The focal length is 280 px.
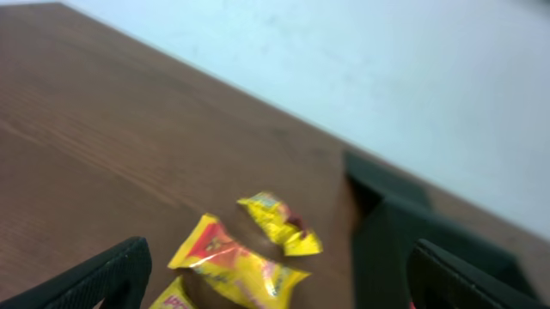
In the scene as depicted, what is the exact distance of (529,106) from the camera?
53.8cm

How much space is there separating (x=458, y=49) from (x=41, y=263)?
0.665 metres

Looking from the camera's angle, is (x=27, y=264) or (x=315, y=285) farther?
(x=315, y=285)

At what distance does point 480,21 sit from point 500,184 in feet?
1.177

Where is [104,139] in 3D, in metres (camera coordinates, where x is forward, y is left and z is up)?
(0.334, 0.208, 0.018)

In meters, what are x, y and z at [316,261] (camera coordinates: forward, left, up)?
(0.328, -0.047, -0.126)

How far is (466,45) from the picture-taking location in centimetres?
51.1

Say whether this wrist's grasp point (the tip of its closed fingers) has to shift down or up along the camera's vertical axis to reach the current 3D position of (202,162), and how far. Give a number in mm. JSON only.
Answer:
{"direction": "up", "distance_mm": 23}

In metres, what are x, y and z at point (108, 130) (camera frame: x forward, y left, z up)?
(0.348, 0.211, 0.030)

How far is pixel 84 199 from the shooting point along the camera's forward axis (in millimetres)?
268

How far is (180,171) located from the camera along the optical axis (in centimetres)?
34.7

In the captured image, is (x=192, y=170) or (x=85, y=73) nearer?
(x=192, y=170)

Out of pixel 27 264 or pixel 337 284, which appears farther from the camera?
pixel 337 284

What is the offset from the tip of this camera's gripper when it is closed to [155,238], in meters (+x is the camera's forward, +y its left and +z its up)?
(0.173, 0.116, -0.047)

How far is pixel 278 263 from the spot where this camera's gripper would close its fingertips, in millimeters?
227

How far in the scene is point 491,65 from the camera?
519 millimetres

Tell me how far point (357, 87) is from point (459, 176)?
31.4cm

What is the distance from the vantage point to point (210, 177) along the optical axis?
0.361 meters

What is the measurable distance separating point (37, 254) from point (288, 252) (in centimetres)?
21.3

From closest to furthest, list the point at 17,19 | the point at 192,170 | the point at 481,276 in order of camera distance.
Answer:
the point at 481,276, the point at 192,170, the point at 17,19

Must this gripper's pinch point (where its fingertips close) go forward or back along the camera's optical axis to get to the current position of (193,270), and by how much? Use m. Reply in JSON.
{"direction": "forward", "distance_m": 0.161}

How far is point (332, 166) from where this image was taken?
1.654 feet

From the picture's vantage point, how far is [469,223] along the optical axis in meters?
0.559

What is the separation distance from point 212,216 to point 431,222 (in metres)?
0.267

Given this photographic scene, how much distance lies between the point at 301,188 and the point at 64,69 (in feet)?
1.271

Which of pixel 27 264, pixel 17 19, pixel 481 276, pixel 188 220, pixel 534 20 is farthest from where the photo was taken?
pixel 534 20

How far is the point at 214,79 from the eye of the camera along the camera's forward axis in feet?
1.892
